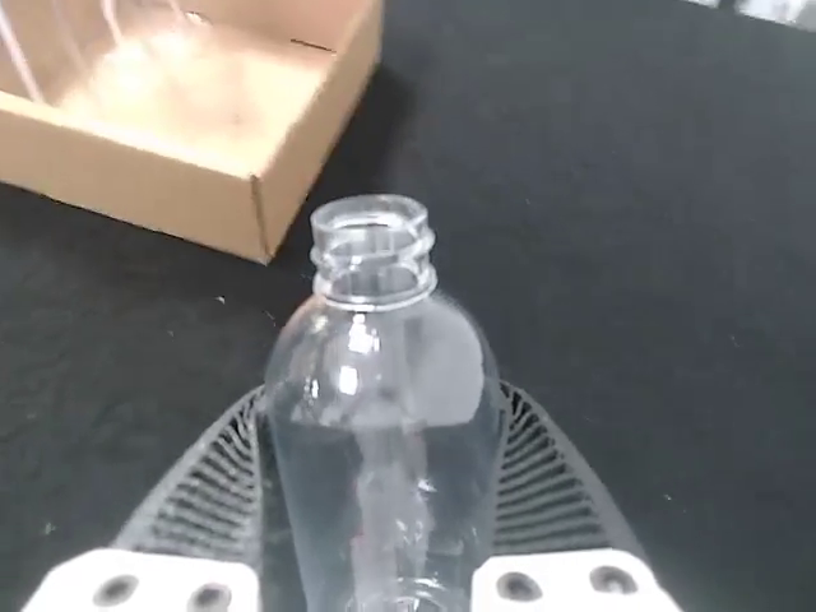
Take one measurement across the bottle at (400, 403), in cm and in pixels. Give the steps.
True size ≈ 5.4 cm
Opposite edges: (267, 403), (500, 403)
Size in pixels = 500 - 267 = 233 px
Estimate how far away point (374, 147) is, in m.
0.284
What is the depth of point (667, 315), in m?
0.241
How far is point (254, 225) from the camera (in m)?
0.217
